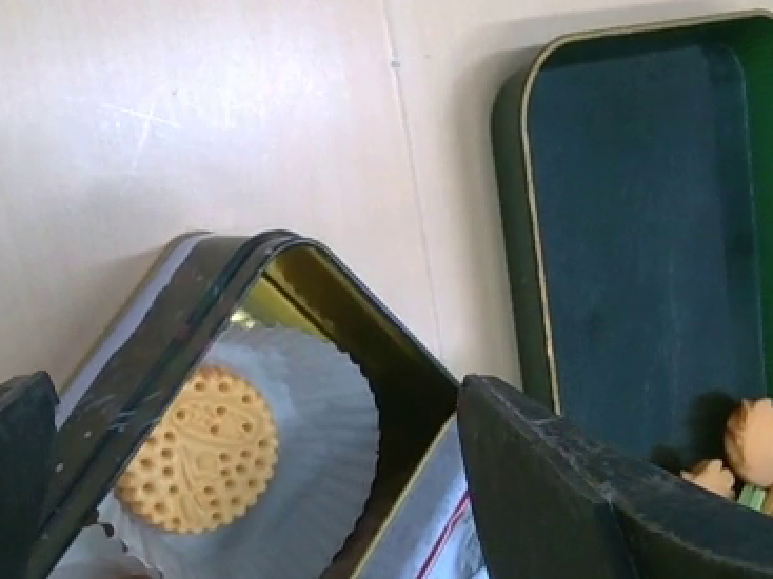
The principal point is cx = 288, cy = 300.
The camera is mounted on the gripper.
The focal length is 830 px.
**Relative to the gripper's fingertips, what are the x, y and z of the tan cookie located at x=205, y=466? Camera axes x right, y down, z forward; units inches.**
(-0.7, 1.2, 3.1)

